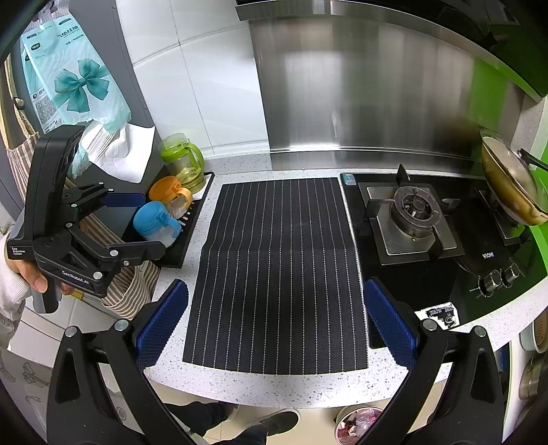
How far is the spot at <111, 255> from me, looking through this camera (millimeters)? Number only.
130
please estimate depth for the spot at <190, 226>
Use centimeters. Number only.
46.9
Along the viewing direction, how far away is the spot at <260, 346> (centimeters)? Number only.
29.1
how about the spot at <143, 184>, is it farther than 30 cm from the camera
yes
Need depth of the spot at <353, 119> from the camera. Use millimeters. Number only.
435
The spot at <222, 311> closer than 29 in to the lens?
yes
